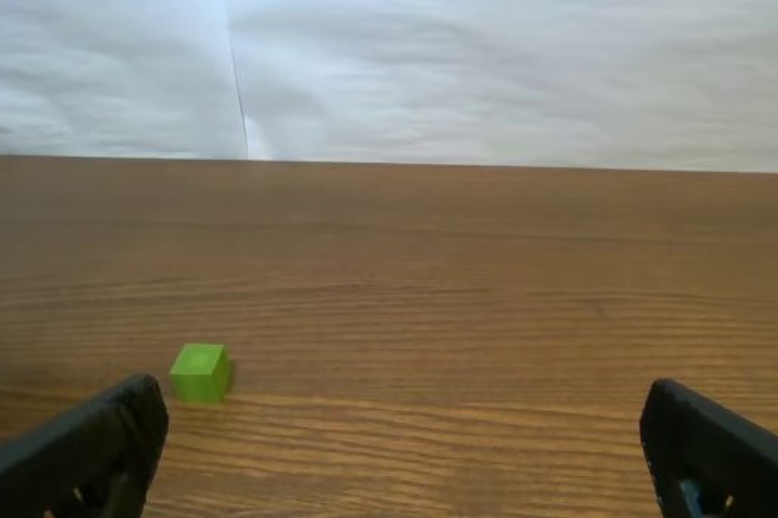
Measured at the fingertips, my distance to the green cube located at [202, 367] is 23.6 cm.
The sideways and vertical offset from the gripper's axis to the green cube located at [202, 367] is 12.4 cm left and 12.8 cm down.
